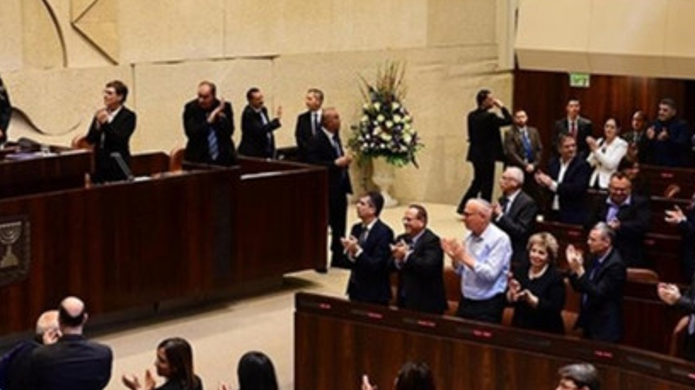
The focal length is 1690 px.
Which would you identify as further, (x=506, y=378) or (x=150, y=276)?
(x=150, y=276)

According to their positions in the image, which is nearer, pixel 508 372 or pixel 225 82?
pixel 508 372

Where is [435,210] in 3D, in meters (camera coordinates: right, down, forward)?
(1.04, 0.18, 20.06)

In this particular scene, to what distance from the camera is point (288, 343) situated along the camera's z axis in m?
13.2

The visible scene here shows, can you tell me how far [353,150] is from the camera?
19381 mm

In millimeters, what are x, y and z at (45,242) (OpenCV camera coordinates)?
(-2285, 361, 12785)

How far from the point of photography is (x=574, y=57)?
66.8 ft

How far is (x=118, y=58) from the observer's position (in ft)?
55.4

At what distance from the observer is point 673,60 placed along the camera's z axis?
64.0 feet

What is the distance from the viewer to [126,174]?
13688 millimetres

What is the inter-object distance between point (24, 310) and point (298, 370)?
7.49 feet

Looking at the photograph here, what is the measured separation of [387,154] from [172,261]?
221 inches

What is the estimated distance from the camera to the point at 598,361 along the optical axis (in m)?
10.3

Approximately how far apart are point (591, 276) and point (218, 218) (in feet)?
14.5

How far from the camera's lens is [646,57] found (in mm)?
19711

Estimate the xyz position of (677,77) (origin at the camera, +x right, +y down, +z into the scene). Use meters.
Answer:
(3.86, -1.38, 19.80)

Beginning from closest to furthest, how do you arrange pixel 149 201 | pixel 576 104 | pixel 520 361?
pixel 520 361, pixel 149 201, pixel 576 104

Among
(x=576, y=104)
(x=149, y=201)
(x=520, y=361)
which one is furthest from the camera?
(x=576, y=104)

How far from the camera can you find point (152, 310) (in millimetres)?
14292

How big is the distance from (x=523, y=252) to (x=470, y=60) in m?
9.11

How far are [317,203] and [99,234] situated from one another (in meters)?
2.53

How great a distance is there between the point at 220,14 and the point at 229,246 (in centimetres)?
425

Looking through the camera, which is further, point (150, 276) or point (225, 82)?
point (225, 82)
